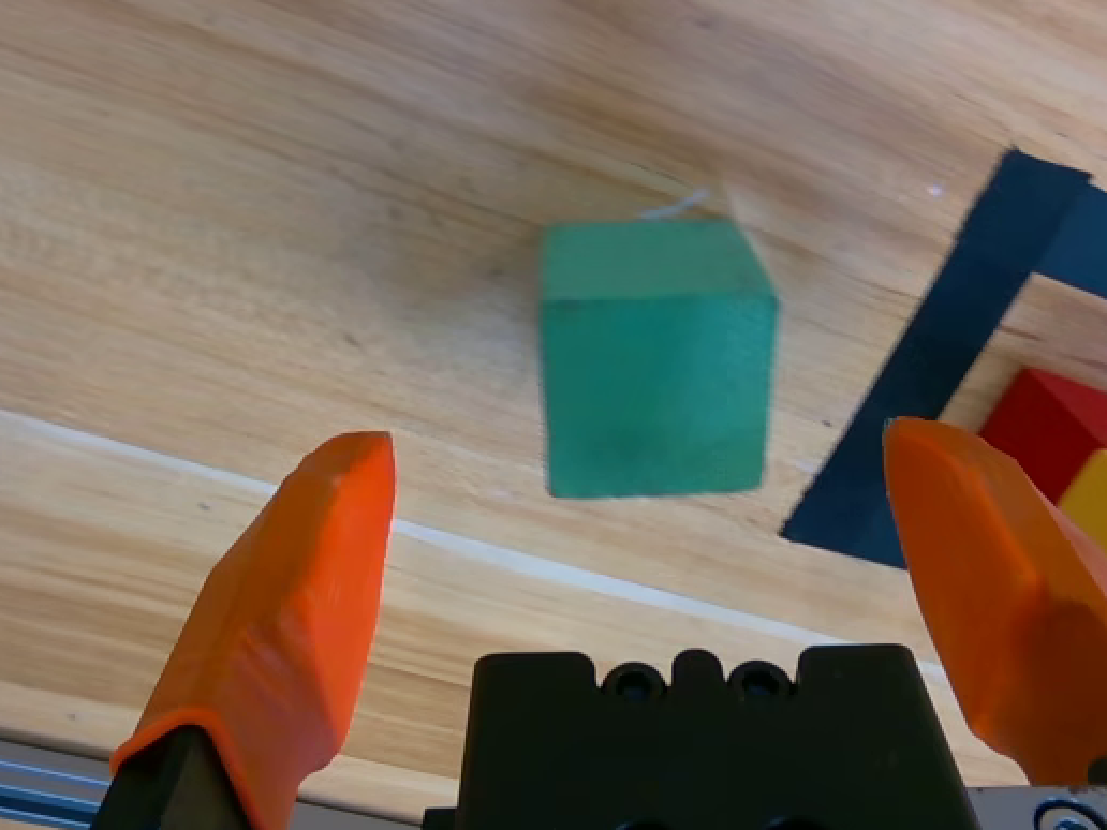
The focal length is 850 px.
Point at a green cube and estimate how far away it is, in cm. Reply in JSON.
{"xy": [655, 359], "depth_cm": 14.3}
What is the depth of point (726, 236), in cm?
16.3
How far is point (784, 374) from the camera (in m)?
0.191
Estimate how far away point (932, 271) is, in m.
0.179
